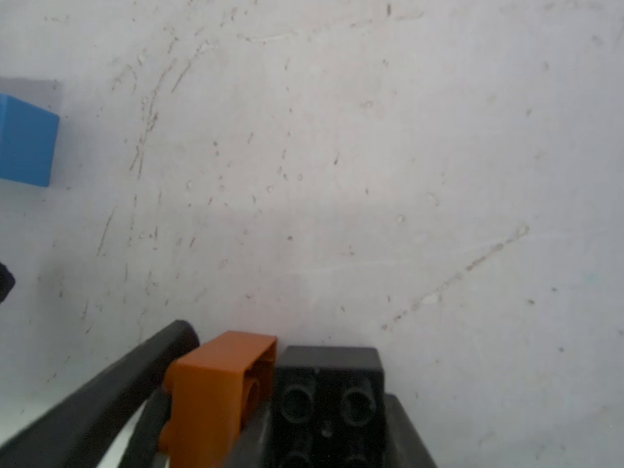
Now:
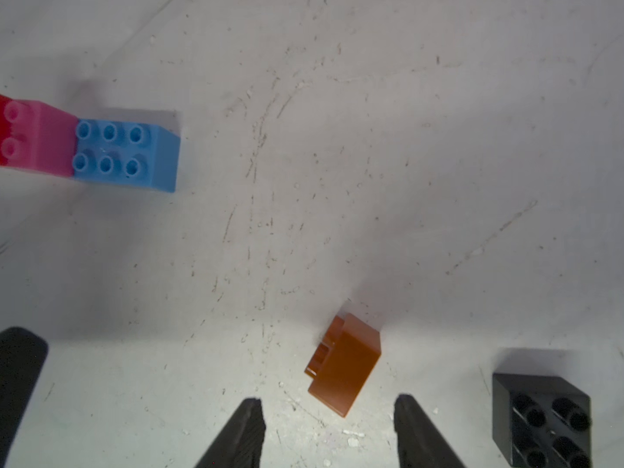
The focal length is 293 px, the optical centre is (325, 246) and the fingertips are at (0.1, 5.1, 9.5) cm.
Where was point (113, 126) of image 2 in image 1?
out of view
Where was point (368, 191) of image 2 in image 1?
[280, 198]
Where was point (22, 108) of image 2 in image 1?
out of view
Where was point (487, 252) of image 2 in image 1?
[445, 300]
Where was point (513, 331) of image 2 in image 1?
[479, 429]
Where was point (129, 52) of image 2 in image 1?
[12, 7]
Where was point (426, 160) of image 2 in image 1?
[365, 156]
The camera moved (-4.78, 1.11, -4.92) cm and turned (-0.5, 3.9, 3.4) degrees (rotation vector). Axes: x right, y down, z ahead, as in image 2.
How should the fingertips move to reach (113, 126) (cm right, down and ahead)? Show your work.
Match in image 1: out of view, so can't triangulate
Depth ≈ 15.6 cm
Right of the camera ≈ -11.3 cm
Down from the camera ≈ -6.0 cm
Offset = (right, down, depth) - fingertips = (-11.3, -6.0, 15.6) - (0.1, 5.1, 9.5) = (-11.4, -11.1, 6.1) cm
Between the fingers? no
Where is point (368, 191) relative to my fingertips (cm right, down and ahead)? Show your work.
Match in image 1: (280, 198)
Lens distortion: small
With the camera's turn undone = (280, 198) rotated by (0.5, -3.9, -3.4) degrees = (256, 198)
Shift in x = 256 - 368 = -112 px
Pixels from centre = 256 - 325 = -69 px
Depth = (focal length · move right - pixels from centre · move ahead) / shift = (293 · (-4.78) - (-69) · (-4.92)) / (-112) = (-1400.54 - 339.48) / (-112) = -1740.02 / (-112) = 15.5 cm
Right of the camera ≈ 2.3 cm
Down from the camera ≈ -2.7 cm
Offset = (right, down, depth) - fingertips = (2.3, -2.7, 15.5) - (0.1, 5.1, 9.5) = (2.2, -7.8, 6.0) cm
Between the fingers? no
